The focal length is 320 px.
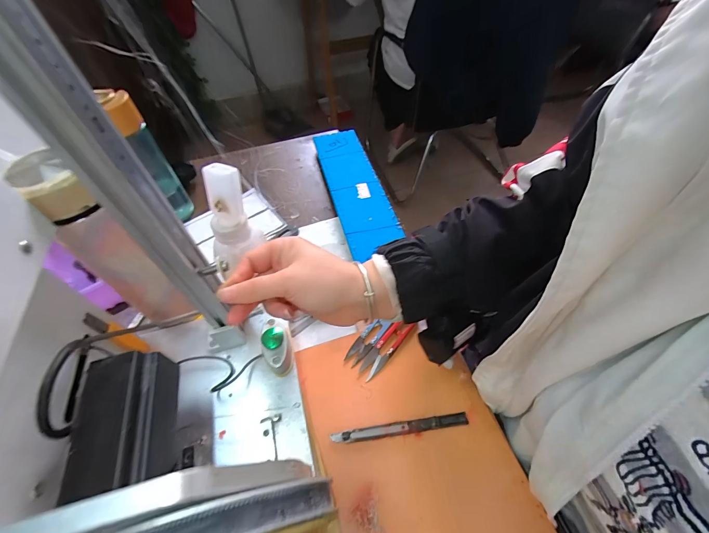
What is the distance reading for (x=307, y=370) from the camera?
364 millimetres

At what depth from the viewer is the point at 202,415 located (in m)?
0.32

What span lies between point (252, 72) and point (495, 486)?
1.91 meters

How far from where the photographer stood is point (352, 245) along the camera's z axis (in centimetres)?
44.0

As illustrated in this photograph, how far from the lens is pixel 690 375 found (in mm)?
139

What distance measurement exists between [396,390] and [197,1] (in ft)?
5.71

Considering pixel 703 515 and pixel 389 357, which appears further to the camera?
pixel 389 357

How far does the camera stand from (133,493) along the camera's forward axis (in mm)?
127

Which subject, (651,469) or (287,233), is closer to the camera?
(651,469)

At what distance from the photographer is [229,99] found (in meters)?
1.66

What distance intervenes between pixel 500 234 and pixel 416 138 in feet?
4.12

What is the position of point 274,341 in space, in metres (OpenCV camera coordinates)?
(-0.083, 0.077, 0.330)

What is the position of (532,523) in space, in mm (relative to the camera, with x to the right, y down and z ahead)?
(152, 220, 272)

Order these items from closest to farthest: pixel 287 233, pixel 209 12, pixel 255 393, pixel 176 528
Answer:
pixel 176 528
pixel 255 393
pixel 287 233
pixel 209 12

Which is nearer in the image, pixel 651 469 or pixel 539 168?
pixel 651 469

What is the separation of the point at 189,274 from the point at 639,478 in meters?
0.32

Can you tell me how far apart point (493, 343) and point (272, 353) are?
8.44 inches

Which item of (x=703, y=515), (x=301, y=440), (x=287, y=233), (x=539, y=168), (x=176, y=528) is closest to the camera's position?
(x=176, y=528)

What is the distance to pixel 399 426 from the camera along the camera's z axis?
0.32 m

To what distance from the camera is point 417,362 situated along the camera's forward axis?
35.7 cm

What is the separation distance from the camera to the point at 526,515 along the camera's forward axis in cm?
27.5

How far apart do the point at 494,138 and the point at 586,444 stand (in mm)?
1882

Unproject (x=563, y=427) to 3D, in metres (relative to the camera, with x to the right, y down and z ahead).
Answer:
(0.132, 0.102, 0.201)
